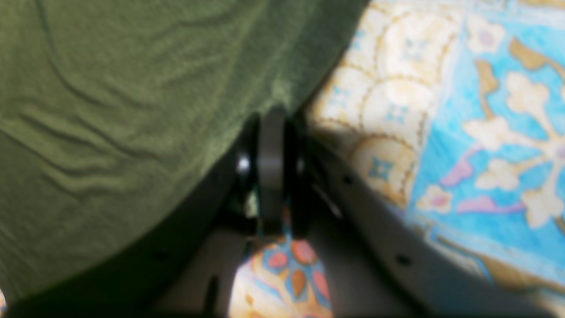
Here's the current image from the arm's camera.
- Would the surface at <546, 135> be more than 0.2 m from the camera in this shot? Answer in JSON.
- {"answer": false}
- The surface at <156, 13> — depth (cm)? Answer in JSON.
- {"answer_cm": 21.1}
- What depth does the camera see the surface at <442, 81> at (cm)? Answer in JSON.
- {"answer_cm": 12.9}
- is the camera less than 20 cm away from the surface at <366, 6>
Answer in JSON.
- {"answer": true}
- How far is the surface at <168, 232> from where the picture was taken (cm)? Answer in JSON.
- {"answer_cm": 6.7}
